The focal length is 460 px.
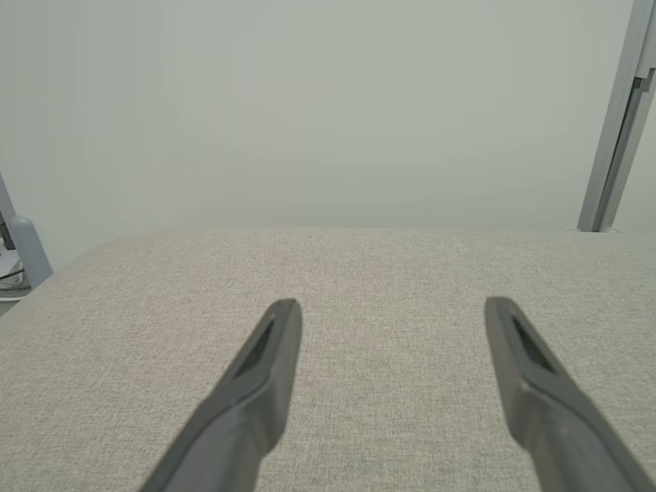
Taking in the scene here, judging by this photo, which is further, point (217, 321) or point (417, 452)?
point (217, 321)

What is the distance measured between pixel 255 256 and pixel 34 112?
579 mm

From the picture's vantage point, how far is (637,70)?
0.643m

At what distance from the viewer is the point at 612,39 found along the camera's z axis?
62.5cm

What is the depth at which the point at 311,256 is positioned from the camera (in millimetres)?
436

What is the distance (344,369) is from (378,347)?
30 mm

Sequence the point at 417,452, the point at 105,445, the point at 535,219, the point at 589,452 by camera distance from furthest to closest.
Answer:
the point at 535,219, the point at 105,445, the point at 417,452, the point at 589,452

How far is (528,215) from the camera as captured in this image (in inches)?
30.00

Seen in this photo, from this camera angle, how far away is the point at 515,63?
0.662m

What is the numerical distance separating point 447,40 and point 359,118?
17.2cm

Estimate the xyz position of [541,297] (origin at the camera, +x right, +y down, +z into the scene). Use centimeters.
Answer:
(16.9, 4.0, 34.2)

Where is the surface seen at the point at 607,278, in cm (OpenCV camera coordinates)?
(24.2, 2.7, 36.4)

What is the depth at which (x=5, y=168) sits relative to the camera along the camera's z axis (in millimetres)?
863

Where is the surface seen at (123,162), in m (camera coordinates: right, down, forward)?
(-0.330, -0.137, 0.826)

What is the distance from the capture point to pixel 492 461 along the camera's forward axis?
0.724 ft

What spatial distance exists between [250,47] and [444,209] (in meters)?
0.390

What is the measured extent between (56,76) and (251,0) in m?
0.329

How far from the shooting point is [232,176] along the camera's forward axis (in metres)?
0.810

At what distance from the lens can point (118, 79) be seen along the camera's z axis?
765 millimetres

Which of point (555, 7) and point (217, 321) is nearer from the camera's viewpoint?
point (217, 321)

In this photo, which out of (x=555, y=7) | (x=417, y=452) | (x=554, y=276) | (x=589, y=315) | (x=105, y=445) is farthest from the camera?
(x=555, y=7)

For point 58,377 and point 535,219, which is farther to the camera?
point 535,219

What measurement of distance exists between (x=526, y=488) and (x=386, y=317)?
0.509ft
